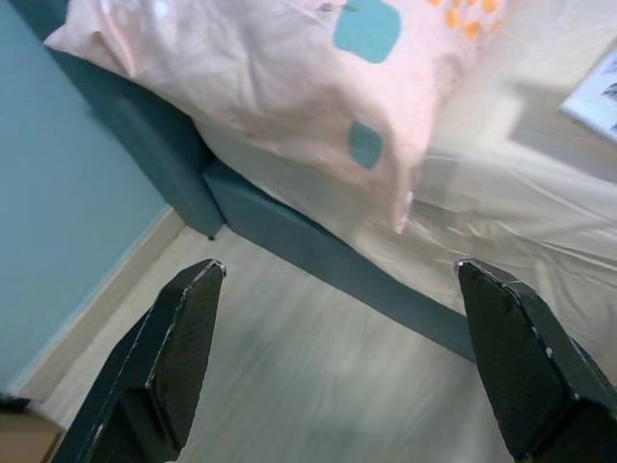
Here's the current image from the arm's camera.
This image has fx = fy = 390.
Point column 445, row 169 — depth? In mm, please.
About 342 mm.
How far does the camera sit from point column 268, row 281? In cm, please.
About 74.9 cm.
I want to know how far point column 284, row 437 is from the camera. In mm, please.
About 621 mm from the camera.
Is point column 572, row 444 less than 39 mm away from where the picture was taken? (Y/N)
N.
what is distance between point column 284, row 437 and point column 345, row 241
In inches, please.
Estimated: 13.6 in.
